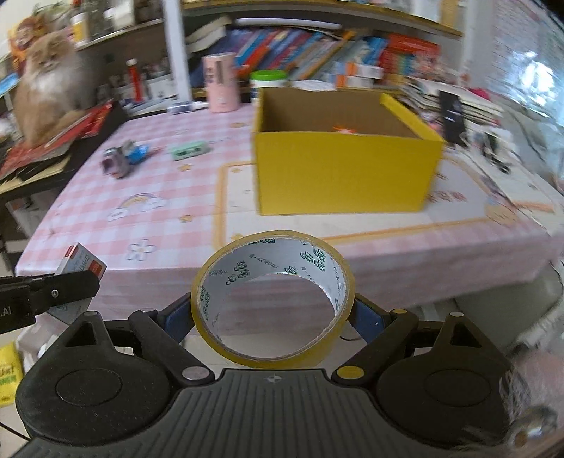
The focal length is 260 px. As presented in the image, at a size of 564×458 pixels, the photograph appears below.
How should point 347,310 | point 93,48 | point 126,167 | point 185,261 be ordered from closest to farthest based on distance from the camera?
point 347,310 → point 185,261 → point 126,167 → point 93,48

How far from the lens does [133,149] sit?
0.454m

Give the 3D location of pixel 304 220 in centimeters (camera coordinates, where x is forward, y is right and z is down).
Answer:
(33.8, 4.2, -1.8)

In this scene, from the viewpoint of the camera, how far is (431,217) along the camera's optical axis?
0.337 m

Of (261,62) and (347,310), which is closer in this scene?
(347,310)

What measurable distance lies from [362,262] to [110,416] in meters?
0.299

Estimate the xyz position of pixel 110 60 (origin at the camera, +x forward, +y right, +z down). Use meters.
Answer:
(0.742, -0.654, -0.702)

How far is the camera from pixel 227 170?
0.426 m

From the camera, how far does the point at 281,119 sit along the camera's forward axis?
451 millimetres

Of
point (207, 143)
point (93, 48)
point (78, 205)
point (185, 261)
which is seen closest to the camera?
point (185, 261)

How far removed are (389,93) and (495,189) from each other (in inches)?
19.17

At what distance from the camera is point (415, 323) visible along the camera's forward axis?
0.256ft

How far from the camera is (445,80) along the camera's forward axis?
2.209 ft

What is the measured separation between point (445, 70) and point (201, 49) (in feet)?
2.715

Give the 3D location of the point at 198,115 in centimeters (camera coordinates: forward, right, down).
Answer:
(63.8, -19.5, -31.8)

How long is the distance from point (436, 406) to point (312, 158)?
0.272 m

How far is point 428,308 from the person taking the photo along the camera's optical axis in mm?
981

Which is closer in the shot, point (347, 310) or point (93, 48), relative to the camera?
point (347, 310)

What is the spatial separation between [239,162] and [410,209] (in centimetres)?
28.8

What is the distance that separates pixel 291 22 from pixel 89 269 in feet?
2.610

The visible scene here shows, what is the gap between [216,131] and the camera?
0.550 metres

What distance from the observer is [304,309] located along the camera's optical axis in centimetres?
33.9

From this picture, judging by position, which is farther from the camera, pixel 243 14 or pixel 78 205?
pixel 243 14
